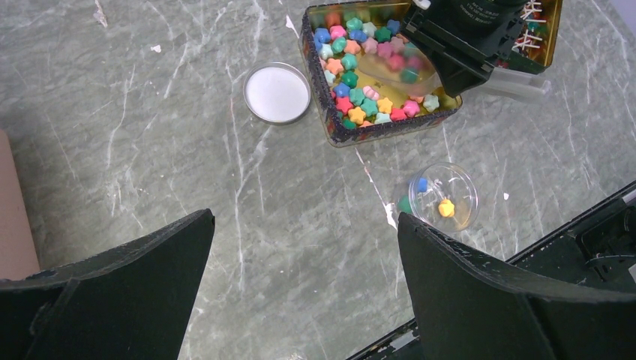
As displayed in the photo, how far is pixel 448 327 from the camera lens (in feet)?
0.299

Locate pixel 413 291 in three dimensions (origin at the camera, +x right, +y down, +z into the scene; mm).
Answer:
(37, 42, 124)

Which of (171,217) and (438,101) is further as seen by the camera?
(438,101)

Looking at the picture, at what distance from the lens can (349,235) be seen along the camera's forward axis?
392mm

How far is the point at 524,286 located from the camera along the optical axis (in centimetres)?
6.7

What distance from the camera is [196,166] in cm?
37.8

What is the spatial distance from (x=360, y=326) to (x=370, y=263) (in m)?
0.072

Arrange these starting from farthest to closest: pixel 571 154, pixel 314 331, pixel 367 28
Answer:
pixel 571 154, pixel 367 28, pixel 314 331

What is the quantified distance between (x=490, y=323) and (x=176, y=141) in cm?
38.0

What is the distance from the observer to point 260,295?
1.169 feet

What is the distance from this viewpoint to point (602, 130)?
1.683 feet

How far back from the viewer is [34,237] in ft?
1.078

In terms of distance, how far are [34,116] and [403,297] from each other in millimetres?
469

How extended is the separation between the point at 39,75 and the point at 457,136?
52.9 centimetres

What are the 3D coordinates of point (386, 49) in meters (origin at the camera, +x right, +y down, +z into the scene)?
(0.097, -0.184, 0.450)

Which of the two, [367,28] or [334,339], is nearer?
[334,339]

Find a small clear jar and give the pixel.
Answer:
(443, 196)

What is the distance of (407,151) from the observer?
43.5cm

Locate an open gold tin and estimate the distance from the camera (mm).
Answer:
[331, 126], 391 mm
